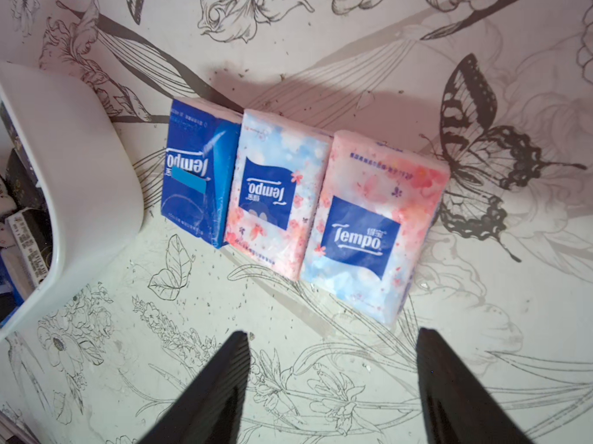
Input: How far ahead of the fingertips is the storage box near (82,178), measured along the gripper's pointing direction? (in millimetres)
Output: 110 millimetres.
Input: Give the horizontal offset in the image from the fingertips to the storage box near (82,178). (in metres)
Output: 0.168 metres left.
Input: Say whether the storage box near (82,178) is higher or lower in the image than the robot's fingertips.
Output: Higher.
